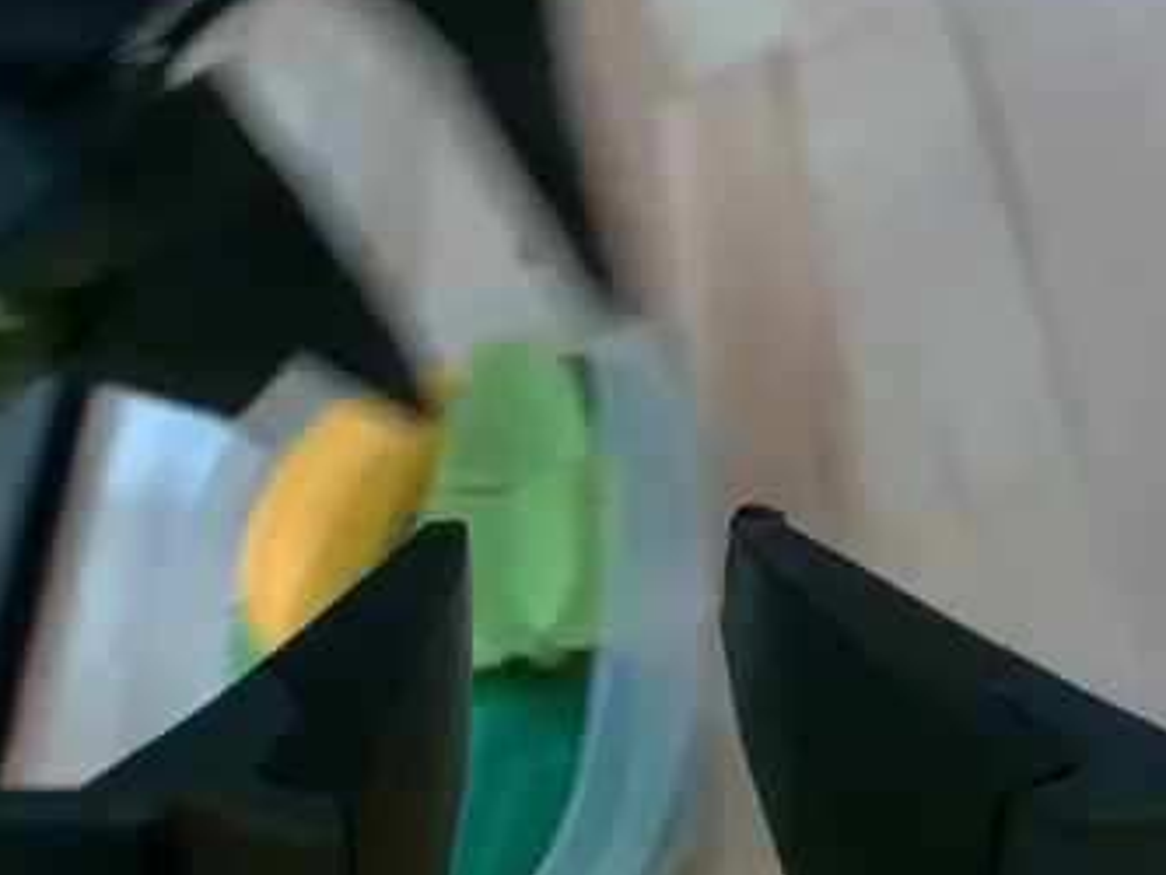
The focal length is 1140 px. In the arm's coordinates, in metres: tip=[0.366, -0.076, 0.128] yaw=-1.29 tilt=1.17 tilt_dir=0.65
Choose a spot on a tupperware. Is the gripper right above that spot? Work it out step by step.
Tupperware: pixel (558, 642)
Going straight down, the gripper lands at: (1080, 868)
Error right in the image ≈ -0.072 m
Error up in the image ≈ 0.047 m
Image right, in the arm's axes = (cos(yaw), sin(yaw)) = (cos(-1.29), sin(-1.29)) = (0.277, -0.961)
Image up, in the arm's axes = (-sin(yaw), cos(yaw)) = (0.961, 0.277)
Move = error right × image right + error up × image up = -0.072 × (0.277, -0.961) + 0.047 × (0.961, 0.277) = (0.025, 0.082) m
Target = tip + move = (0.366, -0.076) + (0.025, 0.082) = (0.391, 0.006) m
Distance to move = √(0.025² + 0.082²) = 0.086 m
Lined up (within 0.02 m)? 0.086 ≥ 0.02, so no
